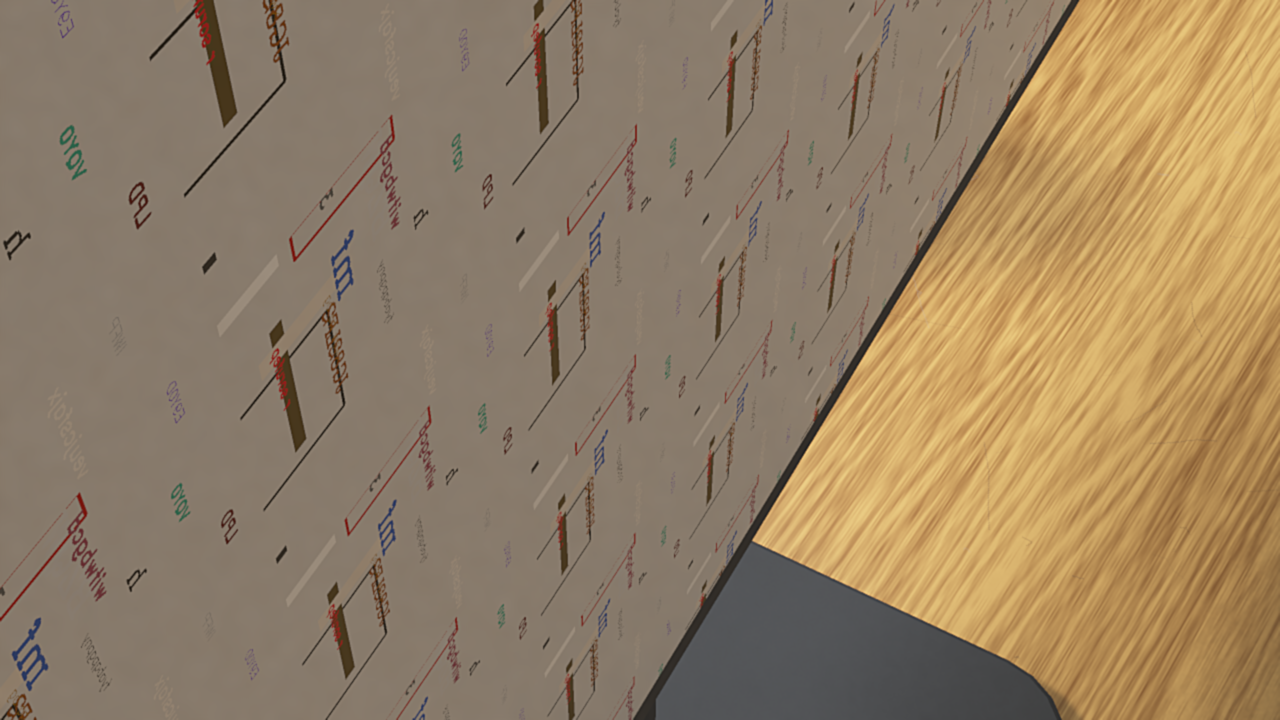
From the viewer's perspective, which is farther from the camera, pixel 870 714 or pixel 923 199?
pixel 870 714

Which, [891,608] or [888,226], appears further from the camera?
[891,608]

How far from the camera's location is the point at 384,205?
254mm

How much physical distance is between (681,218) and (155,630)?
140 millimetres

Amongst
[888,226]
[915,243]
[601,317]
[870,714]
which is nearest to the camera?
[601,317]

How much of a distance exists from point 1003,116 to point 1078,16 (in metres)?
0.191

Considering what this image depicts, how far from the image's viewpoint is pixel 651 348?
37.5 centimetres

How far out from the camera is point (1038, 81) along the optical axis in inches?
29.15

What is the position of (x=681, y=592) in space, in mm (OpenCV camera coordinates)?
(9, 49, 468)

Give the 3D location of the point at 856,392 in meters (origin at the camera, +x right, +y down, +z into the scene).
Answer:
(0.065, 0.010, 0.666)

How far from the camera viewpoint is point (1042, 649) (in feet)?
2.018

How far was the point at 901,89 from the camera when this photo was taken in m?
0.463

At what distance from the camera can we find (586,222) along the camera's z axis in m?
0.319

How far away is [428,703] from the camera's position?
34.3 centimetres

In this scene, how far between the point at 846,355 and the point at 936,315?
167 mm

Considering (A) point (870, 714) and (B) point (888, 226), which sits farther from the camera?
(A) point (870, 714)

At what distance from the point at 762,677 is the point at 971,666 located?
57 millimetres

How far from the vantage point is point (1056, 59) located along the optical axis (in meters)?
0.746

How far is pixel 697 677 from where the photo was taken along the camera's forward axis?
598mm

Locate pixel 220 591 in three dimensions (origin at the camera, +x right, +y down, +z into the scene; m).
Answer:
(-0.049, 0.027, 0.257)

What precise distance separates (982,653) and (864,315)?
0.127m

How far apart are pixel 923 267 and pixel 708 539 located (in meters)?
0.245

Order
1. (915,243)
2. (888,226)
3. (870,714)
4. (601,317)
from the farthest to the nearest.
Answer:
1. (870,714)
2. (915,243)
3. (888,226)
4. (601,317)
